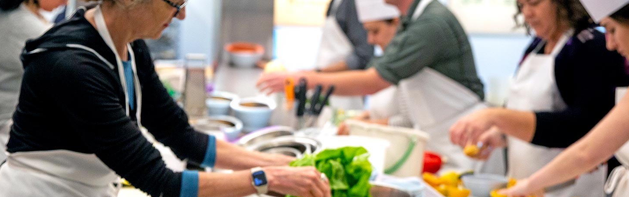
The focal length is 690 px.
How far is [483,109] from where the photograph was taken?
7.87 ft

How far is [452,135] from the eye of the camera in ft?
7.48

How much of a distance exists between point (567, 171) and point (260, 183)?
88cm

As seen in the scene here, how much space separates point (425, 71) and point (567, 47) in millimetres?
797

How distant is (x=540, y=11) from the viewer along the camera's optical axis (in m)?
2.49

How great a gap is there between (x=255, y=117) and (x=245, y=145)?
2.68ft

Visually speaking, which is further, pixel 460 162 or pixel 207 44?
pixel 207 44

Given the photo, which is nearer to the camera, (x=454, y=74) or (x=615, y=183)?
(x=615, y=183)

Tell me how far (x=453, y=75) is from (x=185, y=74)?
1.23m

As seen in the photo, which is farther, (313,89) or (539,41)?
(313,89)

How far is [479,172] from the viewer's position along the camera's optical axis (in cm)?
292

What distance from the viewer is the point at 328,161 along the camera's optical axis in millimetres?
1682

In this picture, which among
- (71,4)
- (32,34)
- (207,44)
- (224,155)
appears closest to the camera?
(224,155)

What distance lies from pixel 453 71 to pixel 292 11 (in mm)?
3138

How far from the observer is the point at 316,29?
6.81 metres

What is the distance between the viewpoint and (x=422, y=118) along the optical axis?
10.5 feet

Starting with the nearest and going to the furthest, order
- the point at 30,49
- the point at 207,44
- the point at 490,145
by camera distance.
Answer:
1. the point at 30,49
2. the point at 490,145
3. the point at 207,44

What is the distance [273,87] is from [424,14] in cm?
76

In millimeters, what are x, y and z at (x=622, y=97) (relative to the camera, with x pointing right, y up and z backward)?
(844, 2, -1872)

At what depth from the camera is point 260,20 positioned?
4711mm

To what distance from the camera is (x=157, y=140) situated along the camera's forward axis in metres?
1.93

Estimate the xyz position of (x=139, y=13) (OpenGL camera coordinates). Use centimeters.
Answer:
(-40, 19, -158)

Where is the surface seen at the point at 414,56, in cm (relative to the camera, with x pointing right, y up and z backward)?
(44, 18, -304)
